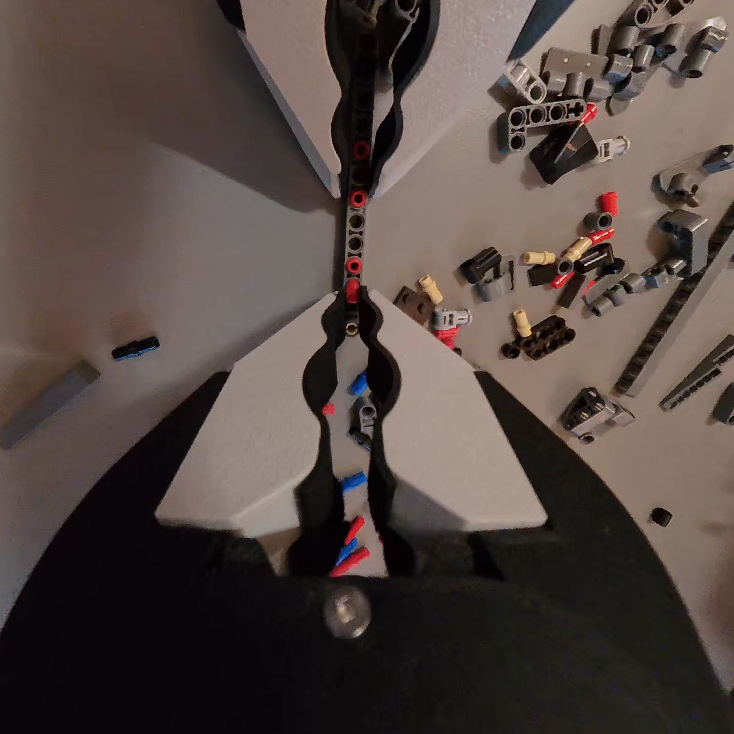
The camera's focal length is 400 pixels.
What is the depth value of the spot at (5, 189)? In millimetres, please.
About 123 millimeters from the camera.

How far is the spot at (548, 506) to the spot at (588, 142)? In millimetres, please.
Roughly 141 millimeters in a straight line.

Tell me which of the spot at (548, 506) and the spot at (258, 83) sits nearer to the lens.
That would be the spot at (548, 506).

